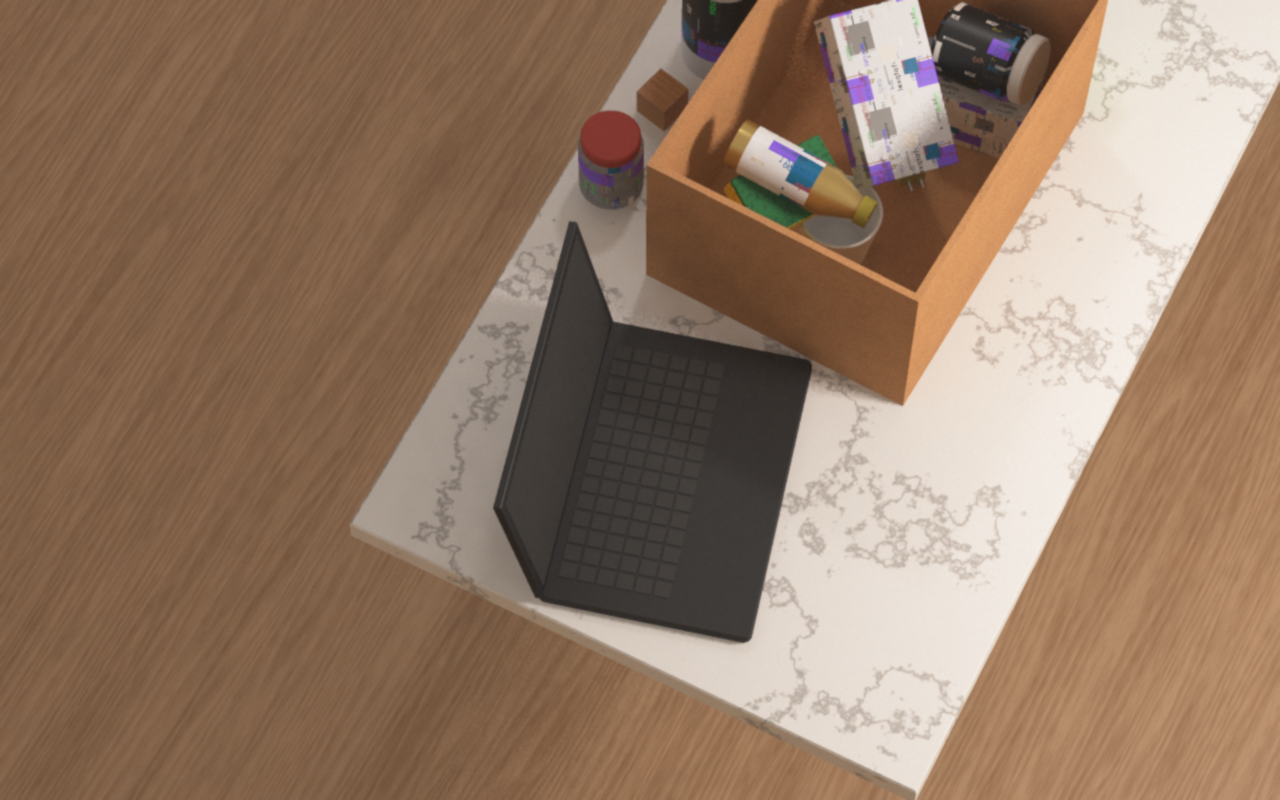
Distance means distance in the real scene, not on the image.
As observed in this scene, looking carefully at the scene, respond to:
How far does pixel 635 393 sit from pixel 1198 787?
0.922 meters

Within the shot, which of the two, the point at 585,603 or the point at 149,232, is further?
the point at 149,232

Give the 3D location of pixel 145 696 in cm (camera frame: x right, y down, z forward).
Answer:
(-57.2, 34.3, 408.1)

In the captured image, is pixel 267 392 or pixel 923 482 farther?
pixel 267 392

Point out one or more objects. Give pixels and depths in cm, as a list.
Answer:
- bottle [796,175]: 348.4 cm
- jar [990,54]: 355.2 cm

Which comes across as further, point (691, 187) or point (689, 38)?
point (689, 38)

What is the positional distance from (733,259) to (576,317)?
170mm

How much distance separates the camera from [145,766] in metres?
4.042

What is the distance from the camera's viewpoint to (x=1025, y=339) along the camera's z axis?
359.1 centimetres

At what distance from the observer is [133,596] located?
4138 mm

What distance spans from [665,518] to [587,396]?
148 millimetres

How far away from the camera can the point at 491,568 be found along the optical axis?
3475mm

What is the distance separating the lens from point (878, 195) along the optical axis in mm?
3664

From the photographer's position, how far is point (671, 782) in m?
4.034

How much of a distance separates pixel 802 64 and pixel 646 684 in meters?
0.787

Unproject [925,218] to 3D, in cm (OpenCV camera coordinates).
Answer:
(29.5, -18.8, 365.2)

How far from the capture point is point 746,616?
343.9cm

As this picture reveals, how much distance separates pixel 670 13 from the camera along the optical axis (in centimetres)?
376.9
